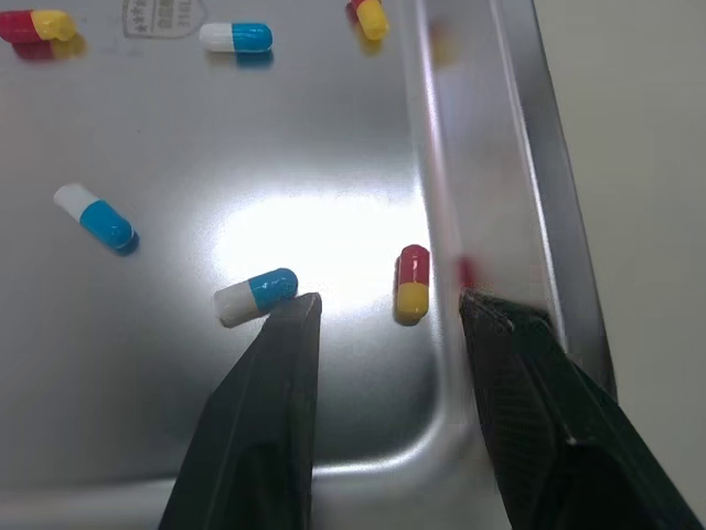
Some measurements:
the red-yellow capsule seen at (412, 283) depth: 0.11 metres
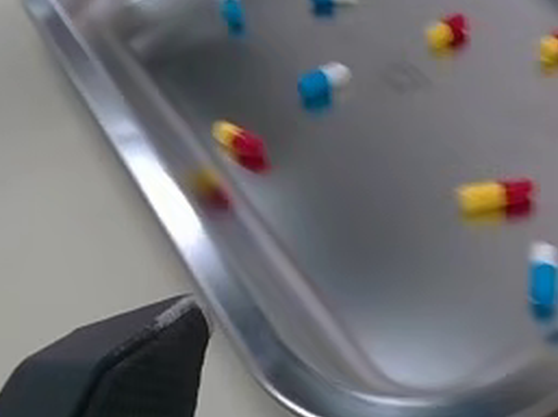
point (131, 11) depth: 0.39 metres
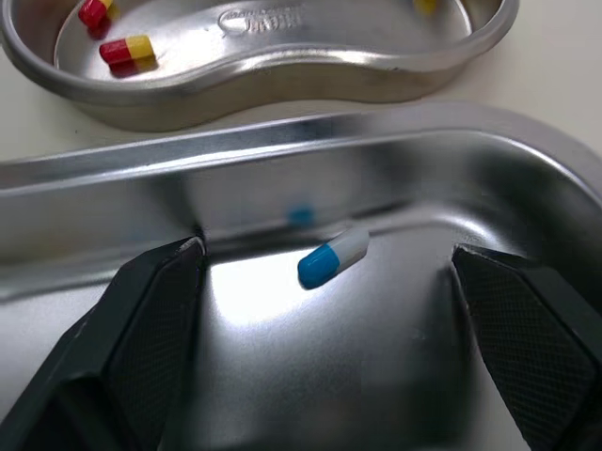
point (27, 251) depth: 0.09 metres
